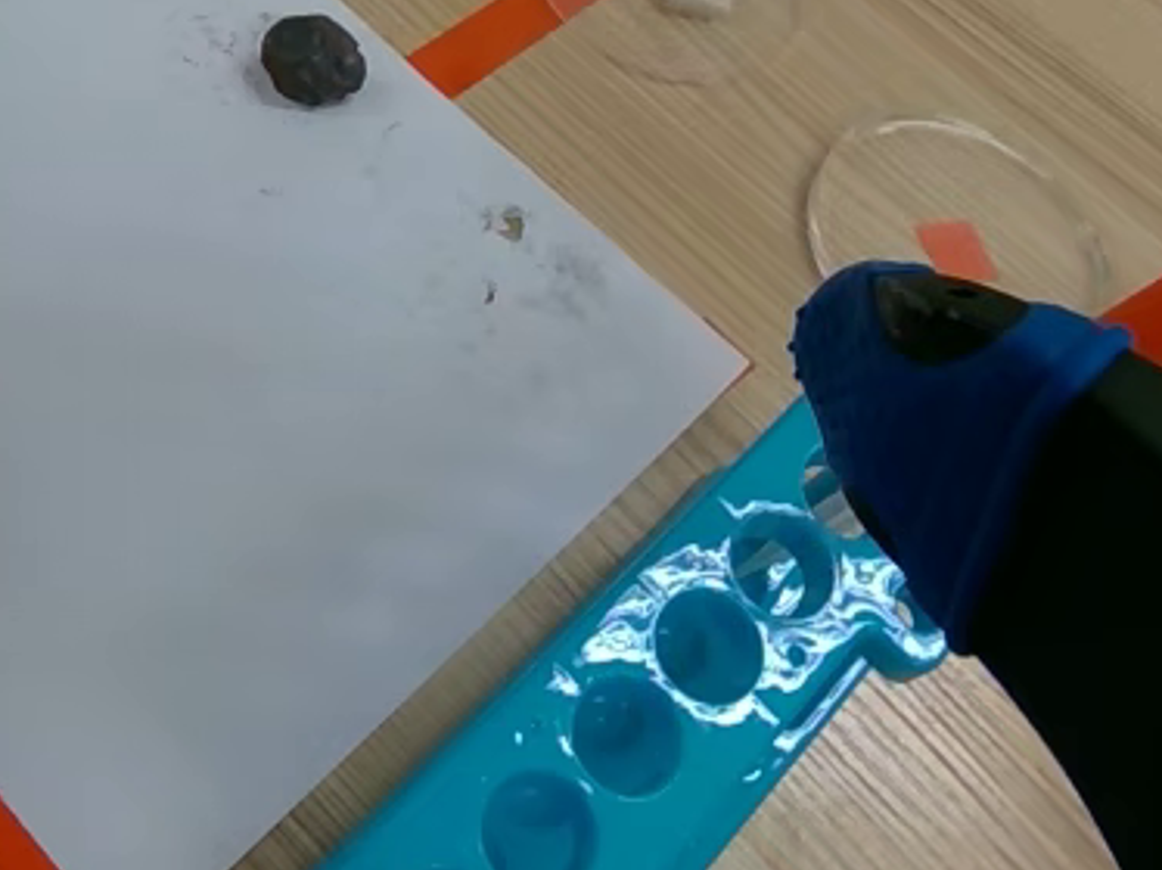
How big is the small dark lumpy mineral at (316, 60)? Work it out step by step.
Physical size ~ 2.8 cm
Opposite edges: (262, 60), (361, 60)
Size in pixels = 361 - 262 = 99 px
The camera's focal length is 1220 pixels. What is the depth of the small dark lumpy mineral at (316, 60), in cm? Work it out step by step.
Distance = focal length * physical size / size in pixels = 1220 * 2.8 / 99 = 34.5 cm
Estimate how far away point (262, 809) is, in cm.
25.6
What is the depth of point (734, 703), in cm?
26.7
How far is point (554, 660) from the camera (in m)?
0.269
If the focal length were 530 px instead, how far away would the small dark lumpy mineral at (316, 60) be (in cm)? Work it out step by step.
Distance = focal length * physical size / size in pixels = 530 * 2.8 / 99 = 15.0 cm
